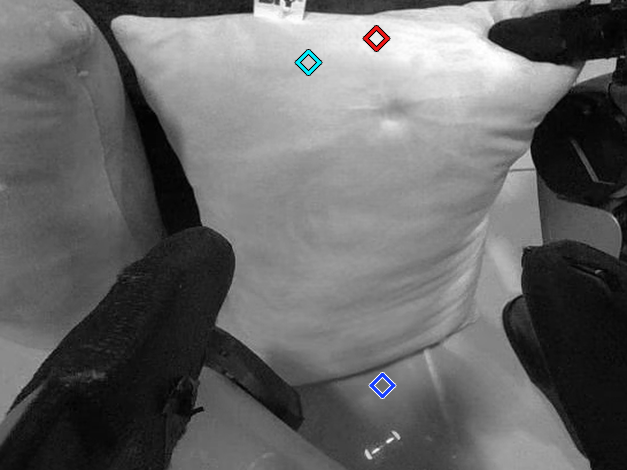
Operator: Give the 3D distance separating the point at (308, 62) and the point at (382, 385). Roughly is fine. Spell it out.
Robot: Four hundred twenty-two millimetres
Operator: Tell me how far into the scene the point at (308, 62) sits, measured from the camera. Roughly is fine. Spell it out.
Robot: Two hundred sixty-nine millimetres
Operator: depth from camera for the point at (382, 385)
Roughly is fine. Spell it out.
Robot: Five hundred seventy millimetres
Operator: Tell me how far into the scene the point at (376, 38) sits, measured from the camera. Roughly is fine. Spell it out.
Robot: Two hundred seventy-three millimetres
